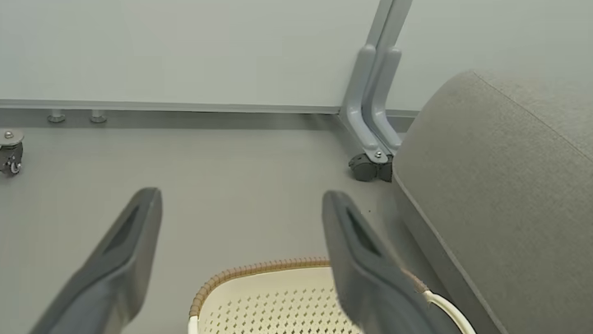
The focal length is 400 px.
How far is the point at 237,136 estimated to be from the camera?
0.953 m

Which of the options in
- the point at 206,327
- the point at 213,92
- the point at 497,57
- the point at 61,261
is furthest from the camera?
the point at 497,57

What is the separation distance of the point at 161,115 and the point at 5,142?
0.368 meters

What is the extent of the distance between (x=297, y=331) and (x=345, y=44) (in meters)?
0.618

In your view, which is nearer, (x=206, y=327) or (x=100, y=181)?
(x=206, y=327)

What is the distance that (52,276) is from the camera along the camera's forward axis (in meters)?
0.547

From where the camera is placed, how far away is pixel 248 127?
3.258 feet

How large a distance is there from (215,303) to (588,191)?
0.423 meters

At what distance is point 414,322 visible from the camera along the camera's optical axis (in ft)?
0.240

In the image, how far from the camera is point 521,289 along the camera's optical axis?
0.511 metres

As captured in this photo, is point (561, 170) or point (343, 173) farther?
point (343, 173)

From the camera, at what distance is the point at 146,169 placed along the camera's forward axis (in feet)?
2.570

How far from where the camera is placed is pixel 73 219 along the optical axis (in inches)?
25.18

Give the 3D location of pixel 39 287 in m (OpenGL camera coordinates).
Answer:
(-0.372, -0.176, -0.528)

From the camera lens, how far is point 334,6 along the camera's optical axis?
33.46 inches

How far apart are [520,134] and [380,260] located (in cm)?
53.8

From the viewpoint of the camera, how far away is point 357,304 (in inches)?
3.43

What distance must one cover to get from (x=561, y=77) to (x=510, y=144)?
0.151 metres

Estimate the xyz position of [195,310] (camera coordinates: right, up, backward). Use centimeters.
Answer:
(-10.4, -14.9, -40.1)

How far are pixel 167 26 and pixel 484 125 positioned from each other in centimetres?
56.7

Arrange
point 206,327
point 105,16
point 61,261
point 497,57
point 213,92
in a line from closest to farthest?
point 206,327 < point 61,261 < point 105,16 < point 213,92 < point 497,57

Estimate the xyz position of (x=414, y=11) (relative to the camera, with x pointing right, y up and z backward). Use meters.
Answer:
(0.250, 0.333, -0.921)
